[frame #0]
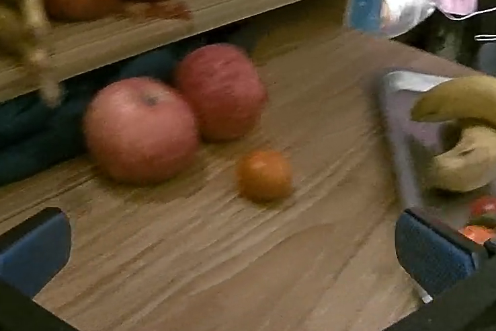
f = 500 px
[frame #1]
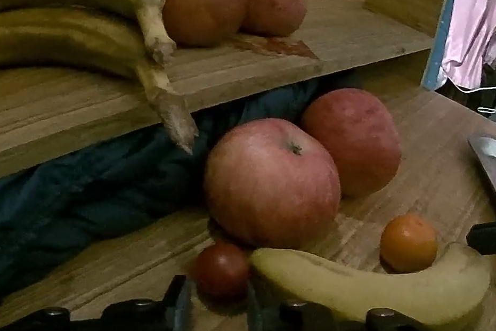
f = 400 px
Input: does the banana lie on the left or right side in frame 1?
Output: Left.
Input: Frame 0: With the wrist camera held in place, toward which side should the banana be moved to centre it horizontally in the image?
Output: Left.
